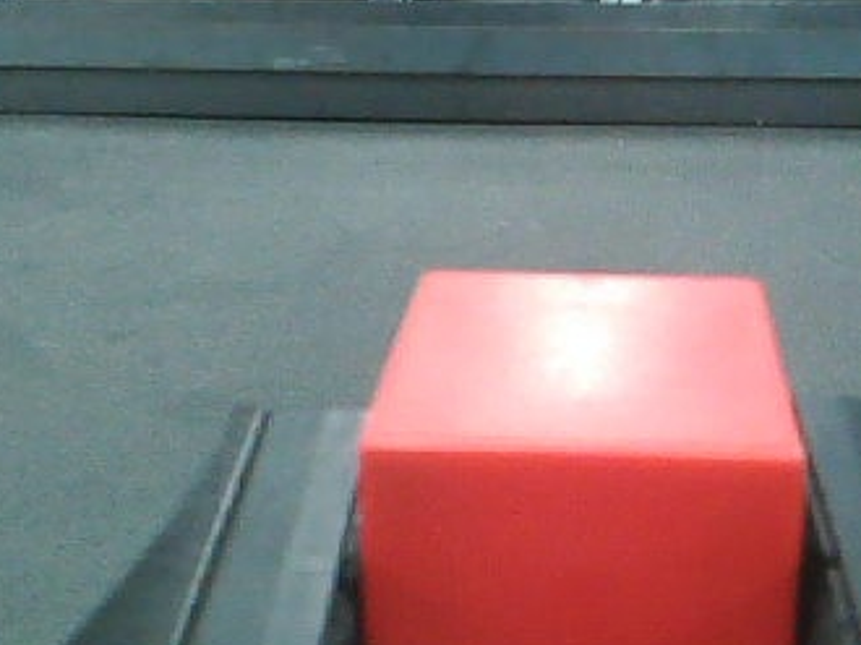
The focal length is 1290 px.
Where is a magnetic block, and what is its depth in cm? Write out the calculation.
Location: (585, 547)
Endpoints: (358, 537), (807, 537)
Apparent span = 807 - 358 = 449 px
Physical span ≈ 3.1 cm
Distance from the camera = focal length × physical span / apparent span = 1290 × 3.1 / 449 = 8.9 cm
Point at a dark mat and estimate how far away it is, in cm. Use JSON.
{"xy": [45, 312], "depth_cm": 70.2}
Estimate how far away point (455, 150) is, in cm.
96.0
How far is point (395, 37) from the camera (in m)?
1.010
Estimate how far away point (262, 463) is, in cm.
9.7
